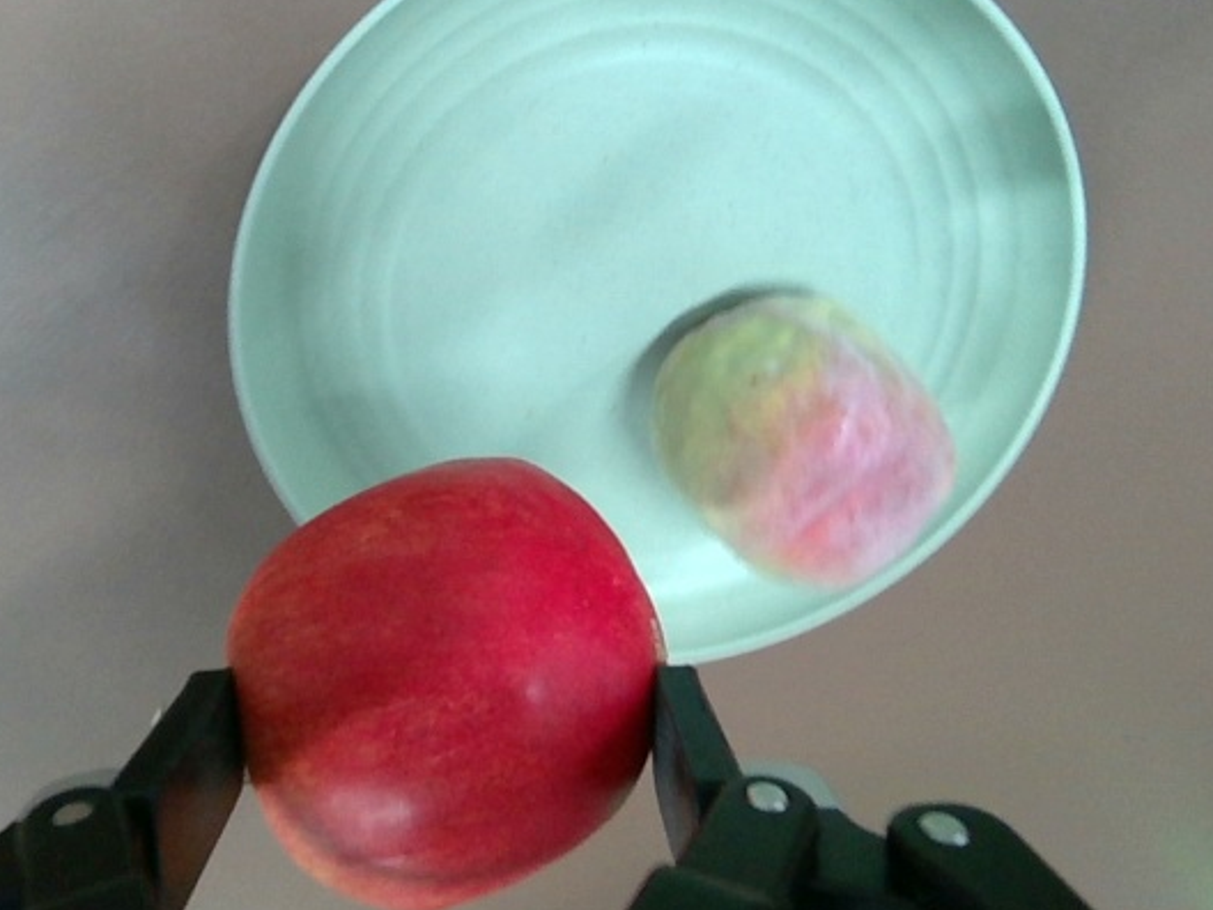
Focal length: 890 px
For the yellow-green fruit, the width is 81 mm.
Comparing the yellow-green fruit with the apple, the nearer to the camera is the apple.
